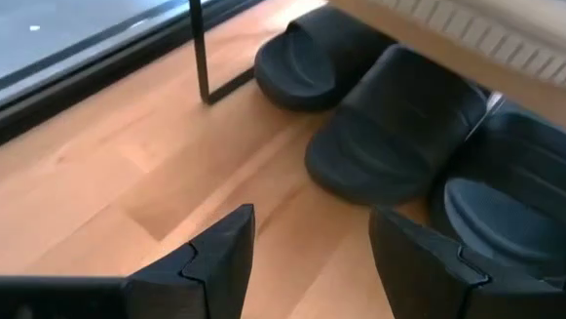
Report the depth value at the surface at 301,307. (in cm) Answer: In this image, the depth of the surface at 301,307 is roughly 19.6 cm.
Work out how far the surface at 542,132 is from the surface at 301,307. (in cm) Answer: The straight-line distance between the surface at 542,132 and the surface at 301,307 is 21.0 cm.
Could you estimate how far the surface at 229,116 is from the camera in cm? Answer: Measured from the camera, the surface at 229,116 is 27.7 cm away.
